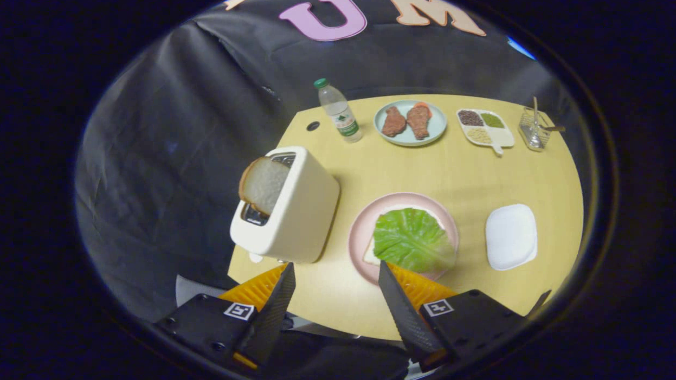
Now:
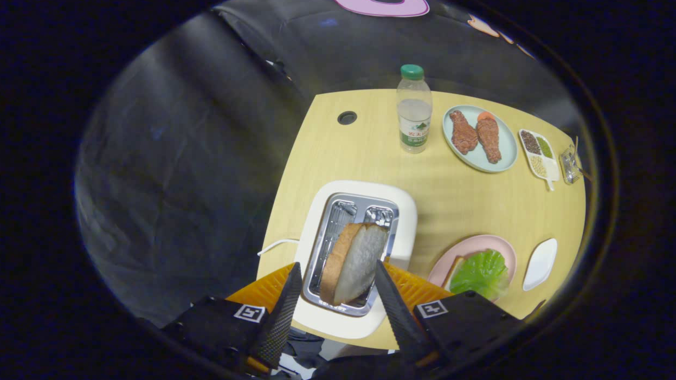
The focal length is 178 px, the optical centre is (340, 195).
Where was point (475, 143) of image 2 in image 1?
[403, 127]
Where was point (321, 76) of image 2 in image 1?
[298, 97]
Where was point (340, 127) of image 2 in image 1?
[308, 133]
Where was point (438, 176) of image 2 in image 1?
[368, 155]
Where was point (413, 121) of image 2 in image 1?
[334, 116]
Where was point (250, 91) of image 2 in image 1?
[246, 111]
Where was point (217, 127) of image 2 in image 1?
[222, 137]
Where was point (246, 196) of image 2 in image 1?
hidden
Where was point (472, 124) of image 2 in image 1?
[404, 114]
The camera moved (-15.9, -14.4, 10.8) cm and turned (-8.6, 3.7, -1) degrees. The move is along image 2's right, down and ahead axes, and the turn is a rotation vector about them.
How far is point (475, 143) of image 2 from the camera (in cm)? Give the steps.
In image 1: (403, 127)
Lens distortion: too large to triangulate
Estimated depth ≈ 30.4 cm
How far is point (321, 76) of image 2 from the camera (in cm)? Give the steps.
In image 1: (298, 97)
Lens distortion: too large to triangulate
Estimated depth ≈ 51.8 cm
